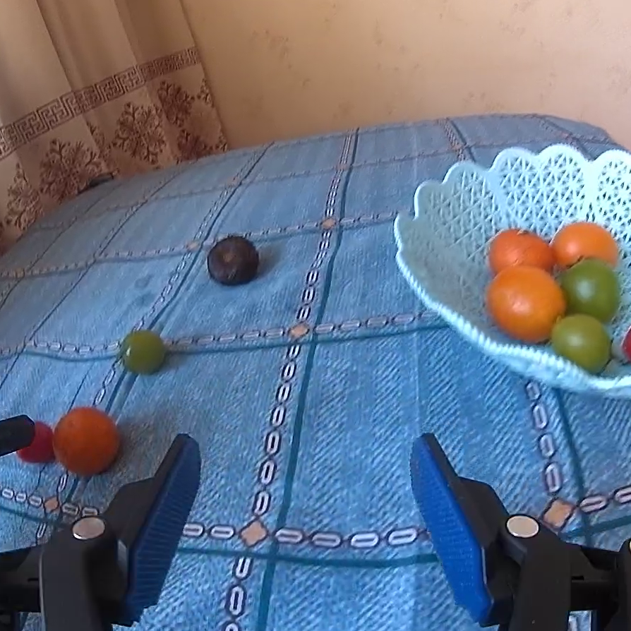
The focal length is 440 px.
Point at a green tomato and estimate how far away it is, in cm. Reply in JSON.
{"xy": [143, 351], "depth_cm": 26.0}
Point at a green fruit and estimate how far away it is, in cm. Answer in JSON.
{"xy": [579, 338], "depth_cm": 16.5}
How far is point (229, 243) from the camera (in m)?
0.321
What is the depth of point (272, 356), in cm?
25.5
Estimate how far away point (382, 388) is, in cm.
21.7
